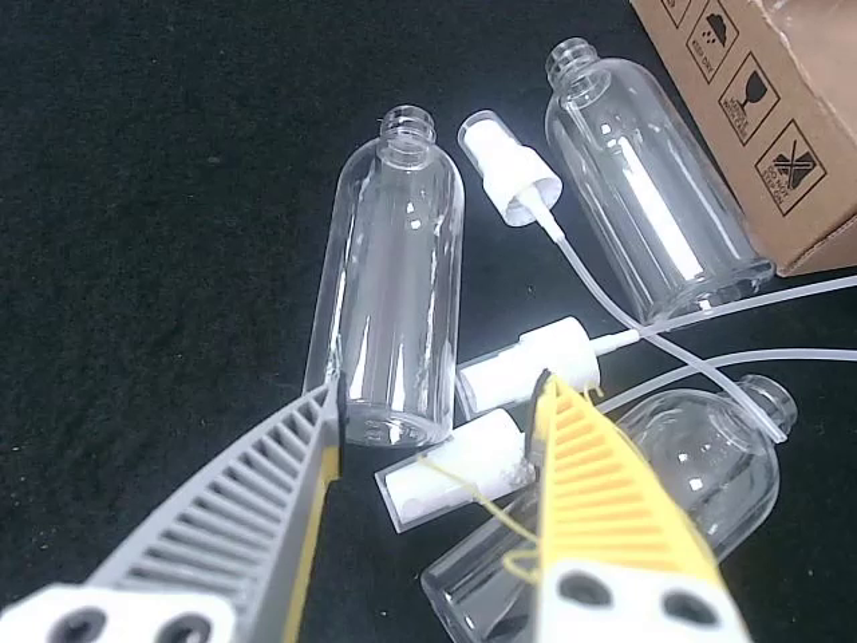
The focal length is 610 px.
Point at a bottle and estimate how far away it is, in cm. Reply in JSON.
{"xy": [384, 327], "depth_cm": 17.6}
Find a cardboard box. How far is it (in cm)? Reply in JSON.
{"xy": [763, 73], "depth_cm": 21.1}
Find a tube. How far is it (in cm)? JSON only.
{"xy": [778, 354], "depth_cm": 21.0}
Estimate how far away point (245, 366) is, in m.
0.201
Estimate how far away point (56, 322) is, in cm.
20.7
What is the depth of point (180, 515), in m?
0.086
